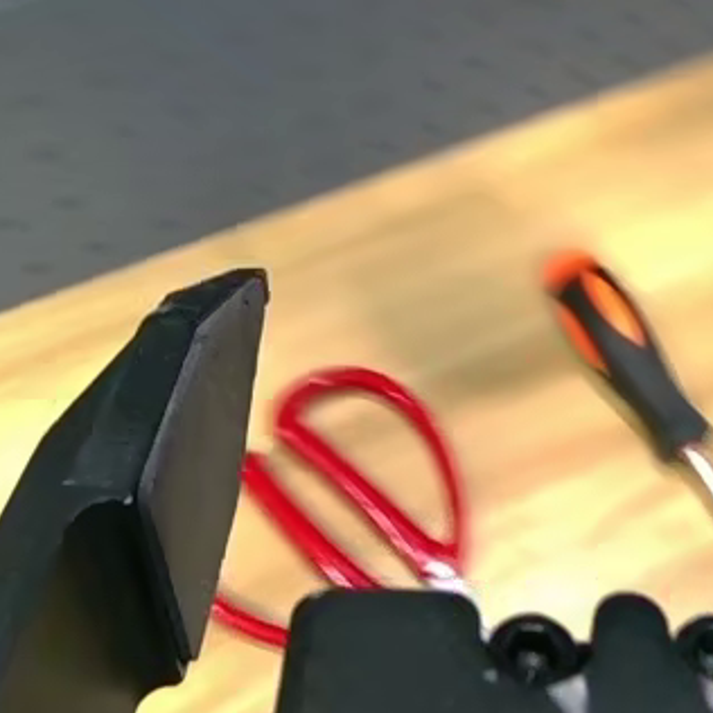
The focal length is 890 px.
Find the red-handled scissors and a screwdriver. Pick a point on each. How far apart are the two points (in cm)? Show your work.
Red-handled scissors: at (432, 558), depth ≈ 27.6 cm
Screwdriver: at (605, 328), depth ≈ 30.9 cm
Gap in the image plane ≈ 9.1 cm
Depth gap = 30.9 - 27.6 = 3.3 cm
Straight-line distance = √(gap in the image plane² + depth gap²) = √(9.1² + 3.3²) = 9.7 cm
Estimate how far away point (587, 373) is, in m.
0.320
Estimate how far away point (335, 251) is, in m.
0.359
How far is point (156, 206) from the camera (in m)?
0.338
